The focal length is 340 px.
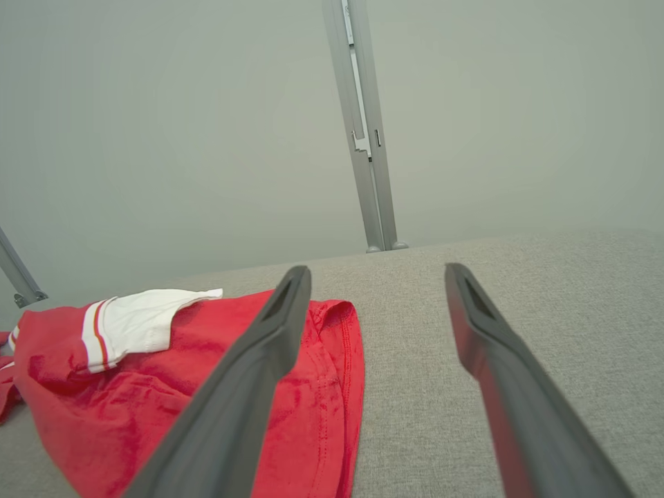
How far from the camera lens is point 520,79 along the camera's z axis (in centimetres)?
62.0

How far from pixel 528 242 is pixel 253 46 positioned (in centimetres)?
61.8

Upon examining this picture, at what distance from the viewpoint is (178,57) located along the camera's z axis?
27.85 inches

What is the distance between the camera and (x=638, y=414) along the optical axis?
0.200 m

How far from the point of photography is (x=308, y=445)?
0.233m

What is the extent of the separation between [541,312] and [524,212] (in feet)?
1.662

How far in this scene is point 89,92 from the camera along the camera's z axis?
76.7 cm

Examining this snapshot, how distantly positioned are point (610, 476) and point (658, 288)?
374 millimetres

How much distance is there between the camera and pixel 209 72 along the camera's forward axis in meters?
0.711

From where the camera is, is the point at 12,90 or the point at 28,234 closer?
the point at 12,90

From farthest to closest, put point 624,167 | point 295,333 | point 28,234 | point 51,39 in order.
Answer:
point 28,234
point 51,39
point 624,167
point 295,333

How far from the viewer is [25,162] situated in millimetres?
864

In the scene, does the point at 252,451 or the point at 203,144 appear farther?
the point at 203,144

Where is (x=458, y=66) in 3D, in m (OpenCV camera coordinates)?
(0.246, -0.353, 0.632)

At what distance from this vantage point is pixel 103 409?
10.67 inches

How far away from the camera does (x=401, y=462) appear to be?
8.50 inches

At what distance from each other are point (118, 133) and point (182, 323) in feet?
2.182

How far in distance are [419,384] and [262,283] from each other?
0.280 m

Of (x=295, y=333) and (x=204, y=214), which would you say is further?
(x=204, y=214)

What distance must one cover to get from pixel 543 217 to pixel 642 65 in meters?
0.337

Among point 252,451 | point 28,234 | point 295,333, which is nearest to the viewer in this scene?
point 252,451

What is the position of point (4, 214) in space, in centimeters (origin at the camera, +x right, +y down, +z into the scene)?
(-85.4, -9.0, 94.2)

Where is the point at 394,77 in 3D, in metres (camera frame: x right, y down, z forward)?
(0.125, -0.339, 0.662)
